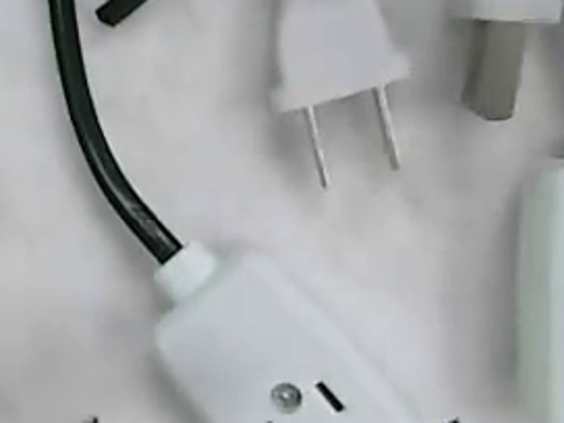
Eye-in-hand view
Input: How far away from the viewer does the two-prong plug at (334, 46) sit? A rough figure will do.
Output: 16 cm
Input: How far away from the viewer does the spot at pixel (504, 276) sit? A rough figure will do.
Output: 17 cm
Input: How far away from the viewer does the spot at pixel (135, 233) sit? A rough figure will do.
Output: 16 cm
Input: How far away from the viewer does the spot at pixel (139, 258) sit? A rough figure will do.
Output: 17 cm
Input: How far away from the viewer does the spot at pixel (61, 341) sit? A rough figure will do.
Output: 17 cm
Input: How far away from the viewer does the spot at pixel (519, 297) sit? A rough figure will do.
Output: 17 cm
